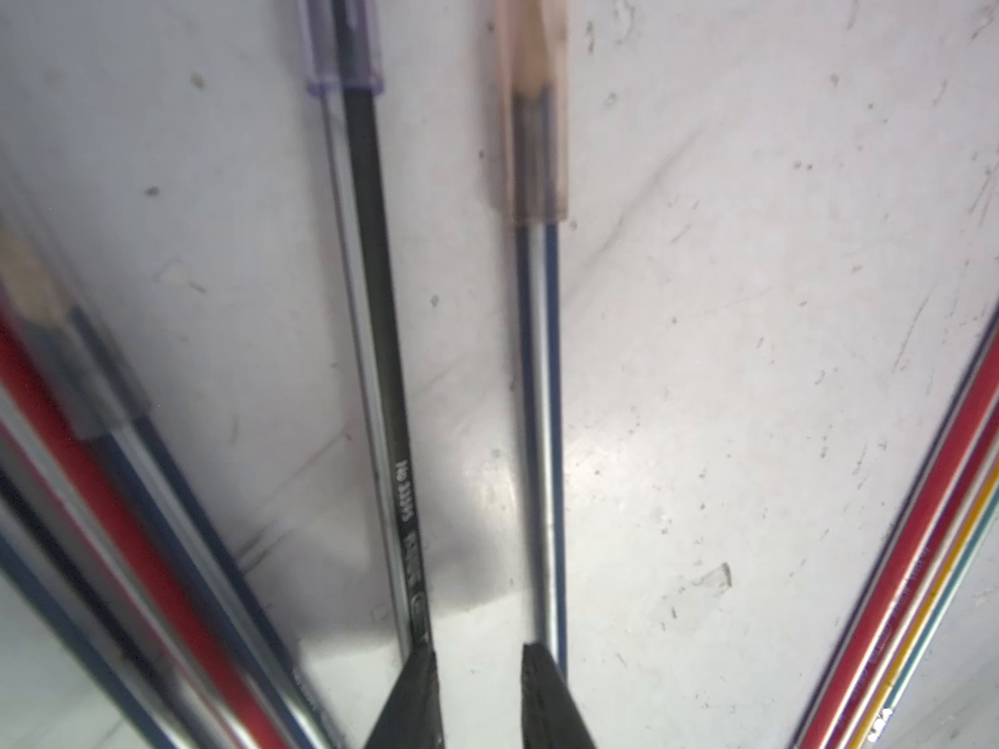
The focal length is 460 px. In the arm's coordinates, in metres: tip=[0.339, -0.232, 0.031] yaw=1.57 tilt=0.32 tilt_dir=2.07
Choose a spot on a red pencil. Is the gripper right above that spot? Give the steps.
Red pencil: pixel (995, 363)
Where the gripper would land: (473, 624)
Error right in the image ~ 0.148 m
Error up in the image ~ 0.048 m
Image right, in the arm's axes = (cos(yaw), sin(yaw)) = (cos(1.57), sin(1.57)) = (0.001, 1.000)
Image up, in the arm's axes = (-sin(yaw), cos(yaw)) = (-1.000, 0.001)
Move = error right * image right + error up * image up = 0.148 * (0.001, 1.000) + 0.048 * (-1.000, 0.001) = (-0.048, 0.148) m
New position = tip + move = (0.339, -0.232) + (-0.048, 0.148) = (0.291, -0.084) m
Distance to move = sqrt((-0.048)**2 + 0.148**2) = 0.156 m
Lined up (within 0.02 m)? 0.156 >= 0.02, so no
